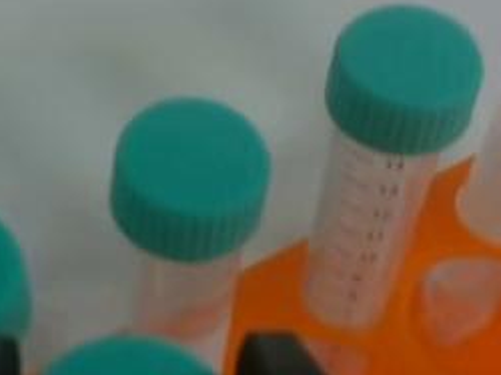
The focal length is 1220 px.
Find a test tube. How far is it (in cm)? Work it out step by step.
Location: (193, 165)
Edge pixels: (111, 208), (243, 243)
Apparent span = sqrt((243 - 111)**2 + (243 - 208)**2) = 137 px
Actual span ~ 1.8 cm
Depth = focal length * actual span / apparent span = 1220 * 1.8 / 137 = 16.0 cm
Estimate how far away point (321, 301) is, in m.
0.211
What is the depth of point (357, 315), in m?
0.211
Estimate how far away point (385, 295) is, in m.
0.210
